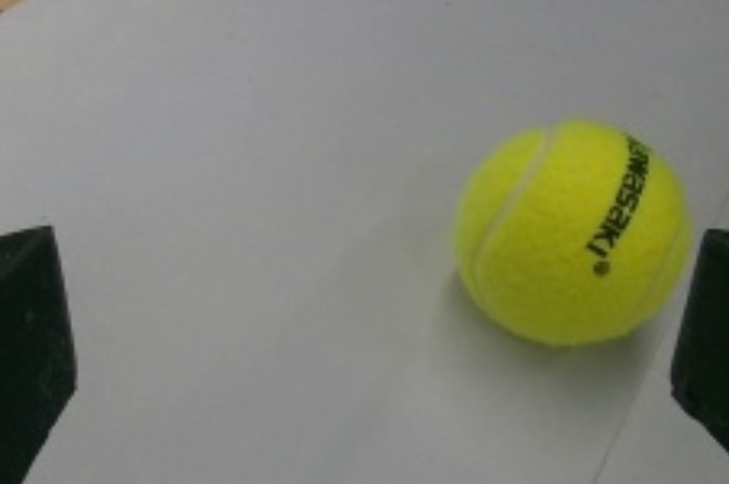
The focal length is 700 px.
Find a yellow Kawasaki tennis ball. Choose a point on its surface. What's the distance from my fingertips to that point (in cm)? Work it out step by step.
Where the fingertips would meet: pixel (359, 292), depth ≈ 10.8 cm
Yellow Kawasaki tennis ball: pixel (572, 217), depth ≈ 18.2 cm
Forward = object depth - fingertip depth = 18.2 - 10.8 = 7.4 cm
Right of the fingertips ≈ 5.9 cm
Down from the fingertips ≈ -2.3 cm
Distance = √(forward² + right² + down²) = √(7.4² + 5.9² + (-2.3)²) = 9.7 cm
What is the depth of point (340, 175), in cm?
26.4
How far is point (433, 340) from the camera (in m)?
0.227
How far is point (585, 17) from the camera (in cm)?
33.6
